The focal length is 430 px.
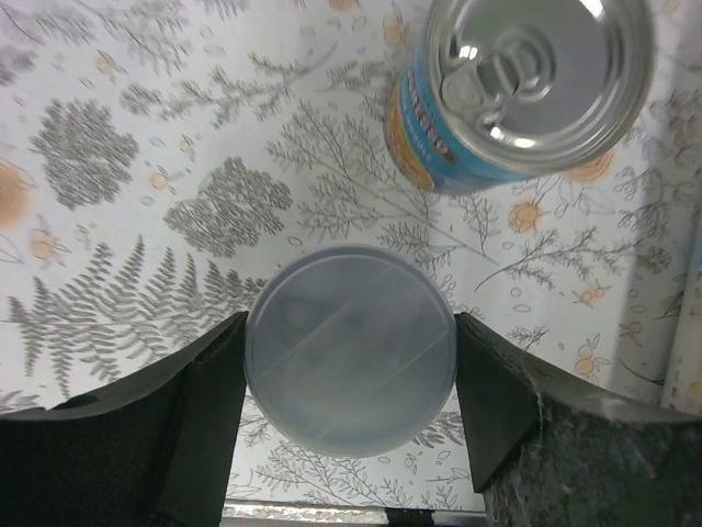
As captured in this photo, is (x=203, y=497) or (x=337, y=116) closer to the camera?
(x=203, y=497)

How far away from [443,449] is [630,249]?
0.177 meters

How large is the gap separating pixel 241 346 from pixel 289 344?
1.5 centimetres

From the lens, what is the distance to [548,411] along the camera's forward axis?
7.5 centimetres

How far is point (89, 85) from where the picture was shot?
24.7 centimetres

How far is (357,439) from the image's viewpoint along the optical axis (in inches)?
5.43

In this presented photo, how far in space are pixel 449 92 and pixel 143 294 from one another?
21.0 cm

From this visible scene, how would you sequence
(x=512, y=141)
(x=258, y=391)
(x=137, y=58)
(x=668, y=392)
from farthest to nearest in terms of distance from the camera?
(x=668, y=392), (x=137, y=58), (x=512, y=141), (x=258, y=391)

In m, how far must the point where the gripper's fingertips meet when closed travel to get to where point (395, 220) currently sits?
0.128

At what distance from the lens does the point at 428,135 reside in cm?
17.8

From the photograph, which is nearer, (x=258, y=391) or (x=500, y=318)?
(x=258, y=391)

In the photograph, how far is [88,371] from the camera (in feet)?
0.859

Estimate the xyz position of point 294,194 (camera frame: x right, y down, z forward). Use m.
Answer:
(-0.036, -0.044, 0.260)

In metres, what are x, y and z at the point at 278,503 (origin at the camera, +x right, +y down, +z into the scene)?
(-0.050, 0.152, 0.276)

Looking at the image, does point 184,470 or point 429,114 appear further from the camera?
point 429,114

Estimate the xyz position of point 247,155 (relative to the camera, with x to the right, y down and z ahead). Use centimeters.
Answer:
(-6.4, -6.8, 25.6)

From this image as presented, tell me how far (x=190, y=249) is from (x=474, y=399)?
197 mm

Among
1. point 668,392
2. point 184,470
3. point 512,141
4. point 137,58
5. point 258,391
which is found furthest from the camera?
point 668,392

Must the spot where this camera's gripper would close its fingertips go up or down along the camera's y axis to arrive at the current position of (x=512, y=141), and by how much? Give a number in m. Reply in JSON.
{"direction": "up", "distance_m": 0.065}

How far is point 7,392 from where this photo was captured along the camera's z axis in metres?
0.260

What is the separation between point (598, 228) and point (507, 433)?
22.4 cm

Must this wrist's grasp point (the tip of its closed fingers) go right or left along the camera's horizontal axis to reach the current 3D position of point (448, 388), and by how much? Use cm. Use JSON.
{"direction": "right", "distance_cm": 3.1}

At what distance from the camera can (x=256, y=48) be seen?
0.251 metres

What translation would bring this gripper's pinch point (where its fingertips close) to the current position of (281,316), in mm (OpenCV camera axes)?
(-23, -3, -13)

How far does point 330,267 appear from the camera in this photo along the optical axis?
0.136 metres

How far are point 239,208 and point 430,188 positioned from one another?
11.4cm

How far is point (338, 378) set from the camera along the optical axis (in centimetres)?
13.6
